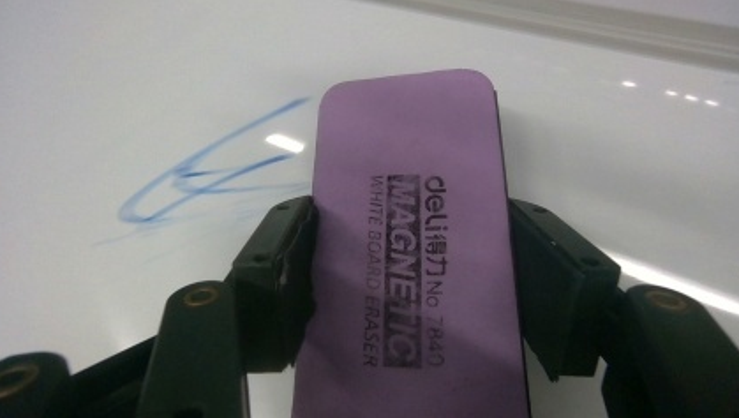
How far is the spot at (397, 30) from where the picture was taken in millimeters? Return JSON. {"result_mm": 153}
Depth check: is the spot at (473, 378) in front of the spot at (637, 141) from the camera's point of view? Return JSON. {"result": true}
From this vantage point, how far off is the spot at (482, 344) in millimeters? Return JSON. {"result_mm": 76}
